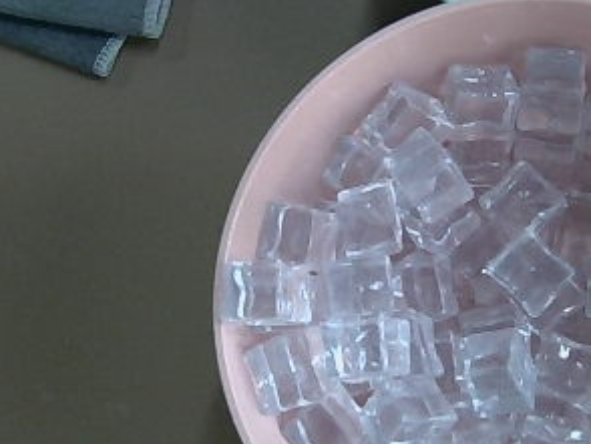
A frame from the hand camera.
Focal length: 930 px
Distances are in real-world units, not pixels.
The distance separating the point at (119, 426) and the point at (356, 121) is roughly 172 millimeters.
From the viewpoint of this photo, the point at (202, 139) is 423 millimeters away.
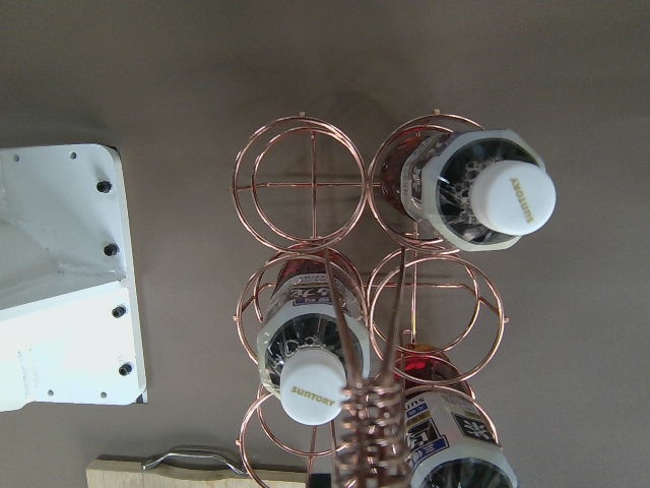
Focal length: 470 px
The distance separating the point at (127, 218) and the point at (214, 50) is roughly 174 millimeters.
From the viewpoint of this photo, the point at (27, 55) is 434 millimeters away.
